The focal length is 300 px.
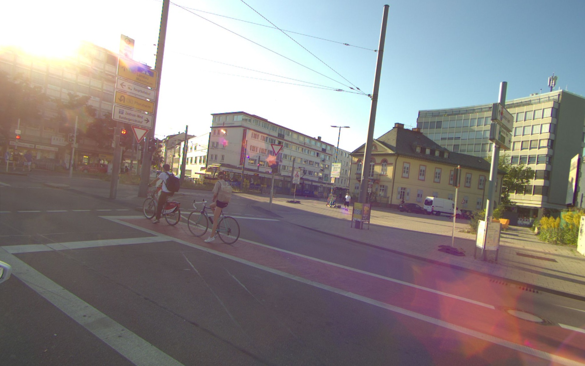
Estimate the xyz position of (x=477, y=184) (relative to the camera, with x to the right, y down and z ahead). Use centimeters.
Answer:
(3482, -130, 5685)

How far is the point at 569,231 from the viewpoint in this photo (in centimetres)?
2039

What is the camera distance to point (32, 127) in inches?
1625

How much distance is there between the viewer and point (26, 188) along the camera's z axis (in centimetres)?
1360

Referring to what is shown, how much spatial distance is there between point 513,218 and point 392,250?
3820 cm

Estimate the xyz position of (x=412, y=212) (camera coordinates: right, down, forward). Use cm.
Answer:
(1657, 285, 4187)

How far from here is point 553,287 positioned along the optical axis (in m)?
7.56

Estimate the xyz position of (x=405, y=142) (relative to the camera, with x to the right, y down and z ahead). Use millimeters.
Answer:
(20157, -8519, 54403)

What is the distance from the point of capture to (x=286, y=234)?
10.8 metres

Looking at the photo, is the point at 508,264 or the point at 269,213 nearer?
the point at 508,264

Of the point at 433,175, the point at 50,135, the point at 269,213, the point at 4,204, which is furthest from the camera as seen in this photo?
the point at 433,175

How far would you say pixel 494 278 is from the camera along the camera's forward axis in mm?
8052

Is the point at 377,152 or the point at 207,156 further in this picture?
the point at 207,156

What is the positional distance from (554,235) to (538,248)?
5225 mm

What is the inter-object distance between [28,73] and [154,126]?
41.1 metres

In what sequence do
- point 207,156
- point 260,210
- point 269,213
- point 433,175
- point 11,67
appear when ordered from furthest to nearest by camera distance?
1. point 207,156
2. point 433,175
3. point 11,67
4. point 260,210
5. point 269,213

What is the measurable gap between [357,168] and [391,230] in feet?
138

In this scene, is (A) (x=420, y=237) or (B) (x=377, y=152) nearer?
(A) (x=420, y=237)

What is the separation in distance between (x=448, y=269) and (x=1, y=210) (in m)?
12.2

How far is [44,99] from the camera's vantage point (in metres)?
39.9

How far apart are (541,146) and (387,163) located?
39.5 metres

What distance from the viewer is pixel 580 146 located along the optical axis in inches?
2611

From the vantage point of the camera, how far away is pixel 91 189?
55.1 ft
